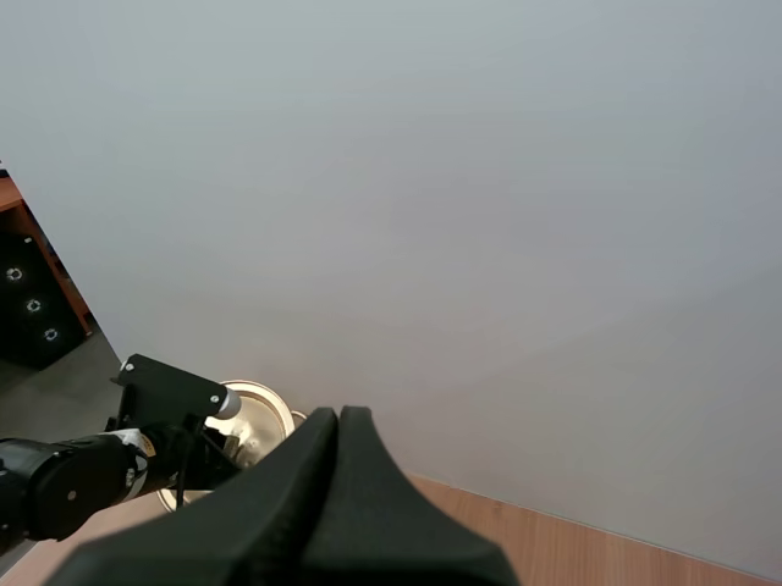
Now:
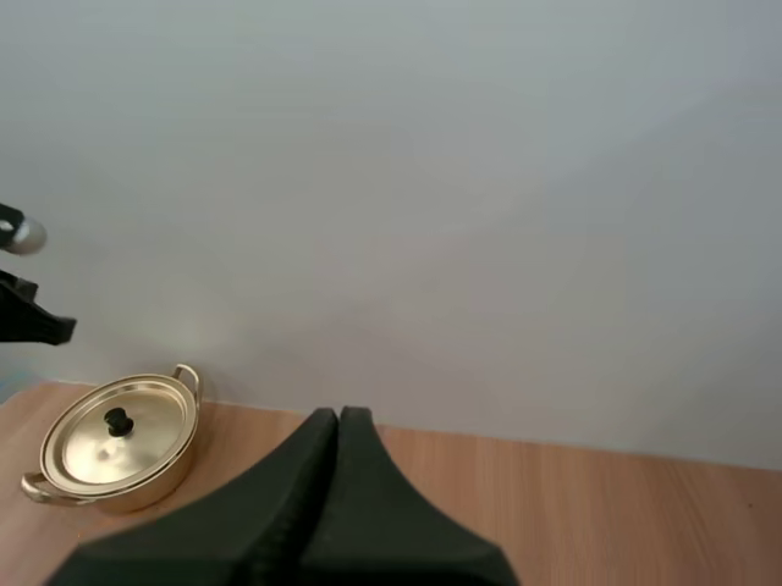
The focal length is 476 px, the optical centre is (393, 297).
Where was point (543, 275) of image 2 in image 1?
[702, 376]
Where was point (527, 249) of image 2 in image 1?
[686, 347]
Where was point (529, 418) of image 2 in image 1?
[670, 525]
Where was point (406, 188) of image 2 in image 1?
[554, 274]
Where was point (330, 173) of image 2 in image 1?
[477, 255]
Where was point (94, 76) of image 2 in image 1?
[274, 159]
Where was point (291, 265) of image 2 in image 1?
[426, 335]
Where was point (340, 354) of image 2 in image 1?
[464, 426]
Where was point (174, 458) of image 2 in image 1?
hidden
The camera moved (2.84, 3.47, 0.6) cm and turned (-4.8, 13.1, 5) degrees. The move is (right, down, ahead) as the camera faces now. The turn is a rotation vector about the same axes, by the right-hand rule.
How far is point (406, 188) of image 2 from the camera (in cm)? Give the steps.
Same point in image 1: (554, 274)
Lens distortion: small
Without the rotation = (554, 274) rotated by (4.8, -13.1, -5) degrees = (436, 227)
Shift in y = 227 − 188 = 39 px
Pixels from centre = 227 − 297 = -70 px
Depth = (focal length × move down − pixels from centre × move ahead) ÷ shift = (476 × 3.47 − (-70) × 0.6) ÷ 39 = (1651.72 − (-42)) ÷ 39 = 1693.72 ÷ 39 = 43.4 cm
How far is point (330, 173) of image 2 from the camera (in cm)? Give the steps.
Same point in image 1: (477, 255)
Lens distortion: small
Without the rotation = (477, 255) rotated by (4.8, -13.1, -5) degrees = (362, 213)
Shift in y = 213 − 173 = 40 px
Pixels from centre = 213 − 297 = -84 px
Depth = (focal length × move down − pixels from centre × move ahead) ÷ shift = (476 × 3.47 − (-84) × 0.6) ÷ 40 = (1651.72 − (-50.4)) ÷ 40 = 1702.12 ÷ 40 = 42.6 cm
